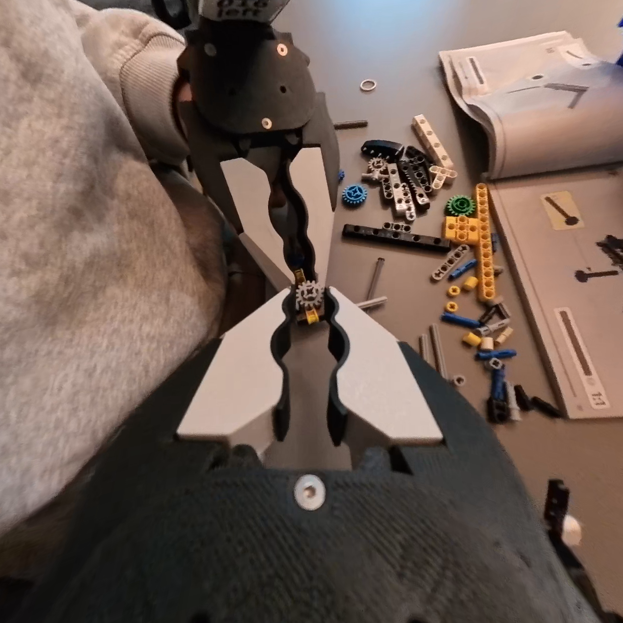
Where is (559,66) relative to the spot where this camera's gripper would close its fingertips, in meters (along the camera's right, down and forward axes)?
(0.238, -0.220, 0.098)

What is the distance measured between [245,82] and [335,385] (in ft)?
0.56

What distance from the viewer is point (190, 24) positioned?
82.4 cm

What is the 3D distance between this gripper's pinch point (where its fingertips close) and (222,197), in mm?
74

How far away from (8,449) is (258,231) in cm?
16.6

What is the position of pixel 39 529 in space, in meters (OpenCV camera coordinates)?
(-0.193, 0.154, 0.185)

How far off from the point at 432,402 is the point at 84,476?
225 mm

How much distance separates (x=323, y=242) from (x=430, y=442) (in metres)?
0.14

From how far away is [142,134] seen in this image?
0.23 m

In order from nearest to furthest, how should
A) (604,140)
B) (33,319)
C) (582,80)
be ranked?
1. (33,319)
2. (604,140)
3. (582,80)

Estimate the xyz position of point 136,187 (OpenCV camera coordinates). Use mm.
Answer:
(-131, -93, 195)

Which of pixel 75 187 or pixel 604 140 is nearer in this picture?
pixel 75 187

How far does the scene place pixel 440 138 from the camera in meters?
0.25

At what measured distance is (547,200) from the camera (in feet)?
0.69

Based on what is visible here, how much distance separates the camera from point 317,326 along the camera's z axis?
0.20 m

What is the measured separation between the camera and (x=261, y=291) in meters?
0.22

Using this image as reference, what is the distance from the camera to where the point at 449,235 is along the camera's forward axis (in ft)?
0.68

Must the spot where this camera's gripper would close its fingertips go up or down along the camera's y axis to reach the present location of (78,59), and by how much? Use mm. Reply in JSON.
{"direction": "up", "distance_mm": 142}

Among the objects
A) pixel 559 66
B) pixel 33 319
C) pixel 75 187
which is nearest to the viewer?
pixel 33 319

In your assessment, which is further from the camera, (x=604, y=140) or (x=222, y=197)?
(x=604, y=140)

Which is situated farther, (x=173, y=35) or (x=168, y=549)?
(x=173, y=35)

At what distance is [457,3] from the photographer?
1.007 ft

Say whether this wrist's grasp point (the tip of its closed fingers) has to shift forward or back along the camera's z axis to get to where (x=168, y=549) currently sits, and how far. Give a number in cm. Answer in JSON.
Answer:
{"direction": "back", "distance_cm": 11.0}

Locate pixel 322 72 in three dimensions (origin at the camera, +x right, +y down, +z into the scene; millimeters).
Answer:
(13, -271, 297)

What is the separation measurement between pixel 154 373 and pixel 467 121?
34.7cm

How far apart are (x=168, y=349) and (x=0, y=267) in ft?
0.29

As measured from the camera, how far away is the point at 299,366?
0.20 metres
